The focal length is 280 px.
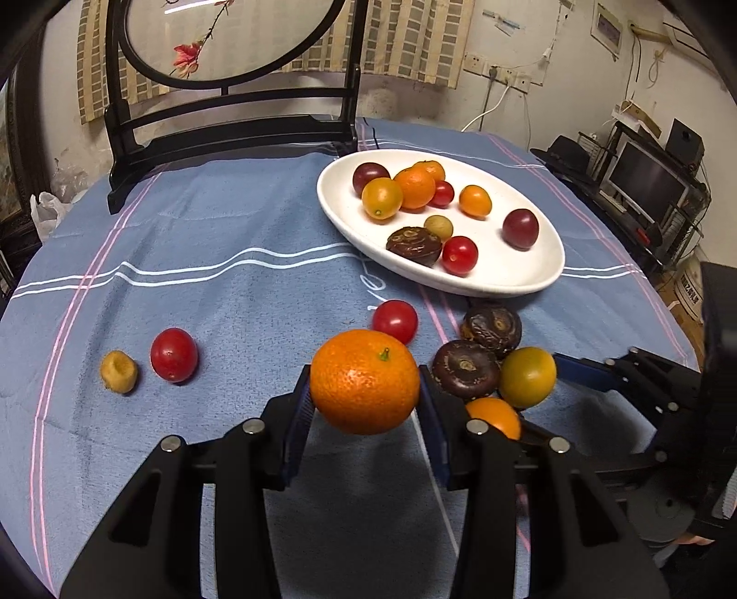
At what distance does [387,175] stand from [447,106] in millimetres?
958

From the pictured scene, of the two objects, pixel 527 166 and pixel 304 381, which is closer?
pixel 304 381

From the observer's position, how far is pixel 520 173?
43.8cm

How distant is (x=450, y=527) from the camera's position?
10.6cm

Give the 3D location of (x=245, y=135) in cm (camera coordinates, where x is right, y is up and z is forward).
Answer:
(-16.1, 22.7, 31.2)

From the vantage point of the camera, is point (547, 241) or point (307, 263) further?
point (547, 241)

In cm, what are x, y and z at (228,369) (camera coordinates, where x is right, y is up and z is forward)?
(-8.0, -3.9, 15.2)

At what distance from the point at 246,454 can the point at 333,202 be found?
22.2 cm

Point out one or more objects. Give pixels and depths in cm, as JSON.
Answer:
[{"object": "blue striped tablecloth", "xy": [207, 230], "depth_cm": 23.3}, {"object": "oval white ceramic plate", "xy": [529, 272], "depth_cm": 23.6}]

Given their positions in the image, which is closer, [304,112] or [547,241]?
[547,241]

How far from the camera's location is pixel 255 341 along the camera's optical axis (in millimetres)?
166

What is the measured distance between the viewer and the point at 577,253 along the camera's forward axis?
29.0 cm

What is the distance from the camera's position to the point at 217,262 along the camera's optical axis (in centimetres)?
20.6

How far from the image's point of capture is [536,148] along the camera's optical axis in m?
0.998

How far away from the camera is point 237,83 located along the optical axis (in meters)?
0.253

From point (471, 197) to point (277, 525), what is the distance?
1.046 ft

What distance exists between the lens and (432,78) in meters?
0.711

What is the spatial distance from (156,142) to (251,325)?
1.129ft
